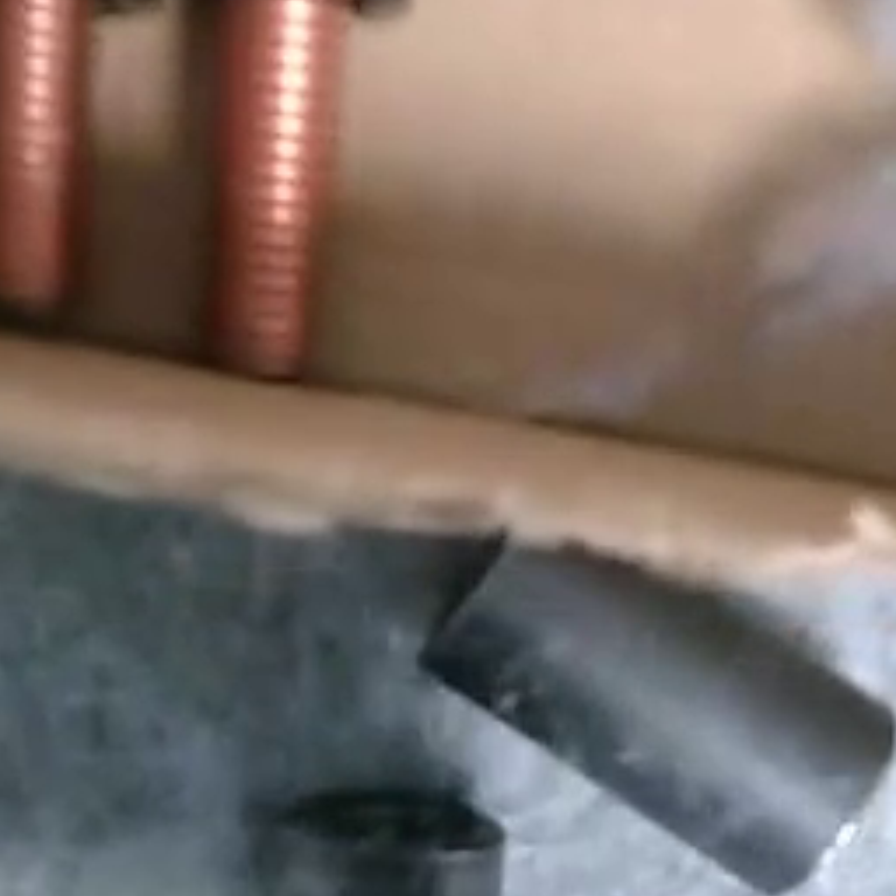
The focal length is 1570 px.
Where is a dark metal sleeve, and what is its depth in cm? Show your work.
Pixel: (663, 687)
Endpoints: (488, 572), (855, 817)
Apparent span = √((855 − 488)² + (817 − 572)²) = 441 px
Physical span ≈ 3.2 cm
Distance from the camera = focal length × physical span / apparent span = 1570 × 3.2 / 441 = 11.4 cm
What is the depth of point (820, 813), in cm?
11.5
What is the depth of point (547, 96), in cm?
11.7
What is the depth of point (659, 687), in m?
0.113
